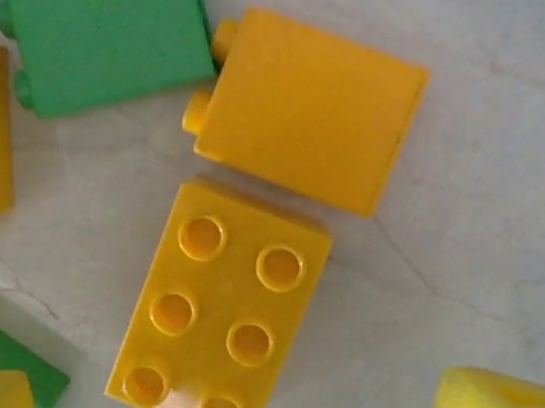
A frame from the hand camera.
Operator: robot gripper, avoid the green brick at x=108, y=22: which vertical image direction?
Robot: Down
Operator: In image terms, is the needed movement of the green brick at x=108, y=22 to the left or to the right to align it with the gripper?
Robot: Right
